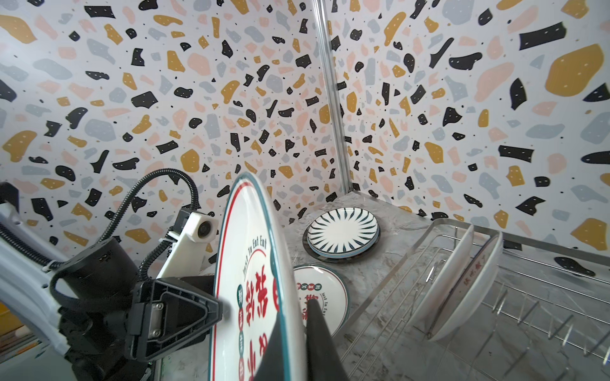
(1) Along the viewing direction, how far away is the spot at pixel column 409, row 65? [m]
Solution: 0.546 metres.
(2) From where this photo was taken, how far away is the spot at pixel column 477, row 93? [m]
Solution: 0.443 metres.
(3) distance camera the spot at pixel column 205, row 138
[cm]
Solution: 66.9 centimetres.
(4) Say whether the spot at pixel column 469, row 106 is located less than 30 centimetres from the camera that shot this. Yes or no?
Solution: No.
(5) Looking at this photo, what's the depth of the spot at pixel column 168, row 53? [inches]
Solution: 23.1 inches.
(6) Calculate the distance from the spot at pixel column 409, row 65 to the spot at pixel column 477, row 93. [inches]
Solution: 6.9 inches.
